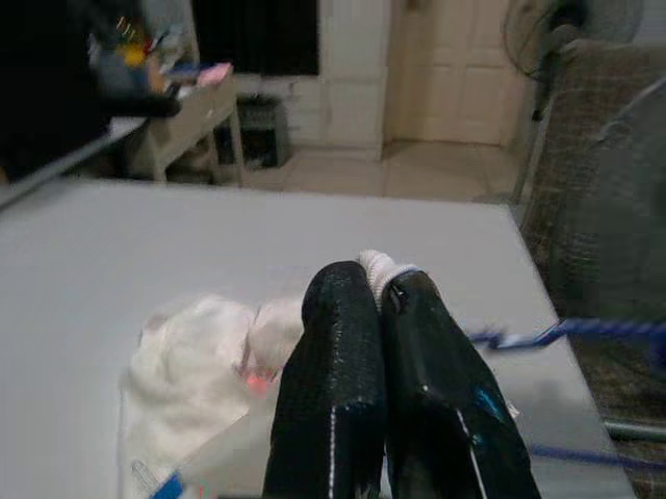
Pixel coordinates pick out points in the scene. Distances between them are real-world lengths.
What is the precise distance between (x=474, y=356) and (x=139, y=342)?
38.5 centimetres

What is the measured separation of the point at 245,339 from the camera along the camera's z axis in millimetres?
397

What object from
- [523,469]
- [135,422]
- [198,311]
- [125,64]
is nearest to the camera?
[523,469]

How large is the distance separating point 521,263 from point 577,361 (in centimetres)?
16.0

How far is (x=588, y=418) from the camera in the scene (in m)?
0.335

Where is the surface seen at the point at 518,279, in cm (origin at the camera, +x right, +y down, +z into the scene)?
(21.2, 3.5, 49.2)

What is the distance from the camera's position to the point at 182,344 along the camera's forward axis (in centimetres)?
37.7

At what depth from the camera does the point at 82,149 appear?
2.709ft

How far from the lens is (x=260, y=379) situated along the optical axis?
0.323 m

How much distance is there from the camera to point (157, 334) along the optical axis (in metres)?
0.398

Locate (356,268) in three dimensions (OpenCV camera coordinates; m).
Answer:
(0.004, 0.004, 0.090)

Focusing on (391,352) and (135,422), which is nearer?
(391,352)

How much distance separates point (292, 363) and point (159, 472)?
266 millimetres

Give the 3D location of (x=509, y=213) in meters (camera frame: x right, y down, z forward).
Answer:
(0.253, -0.053, 0.620)

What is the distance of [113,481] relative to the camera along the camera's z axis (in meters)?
0.291

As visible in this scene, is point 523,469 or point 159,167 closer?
point 523,469

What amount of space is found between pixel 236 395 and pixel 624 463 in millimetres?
288

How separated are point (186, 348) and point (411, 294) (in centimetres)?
32.2

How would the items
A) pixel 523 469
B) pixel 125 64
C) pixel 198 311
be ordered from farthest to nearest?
pixel 125 64
pixel 198 311
pixel 523 469

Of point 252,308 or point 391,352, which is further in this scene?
point 252,308

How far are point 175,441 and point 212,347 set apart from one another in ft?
0.347

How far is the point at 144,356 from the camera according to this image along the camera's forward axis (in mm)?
356

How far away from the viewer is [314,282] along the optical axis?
0.088 metres
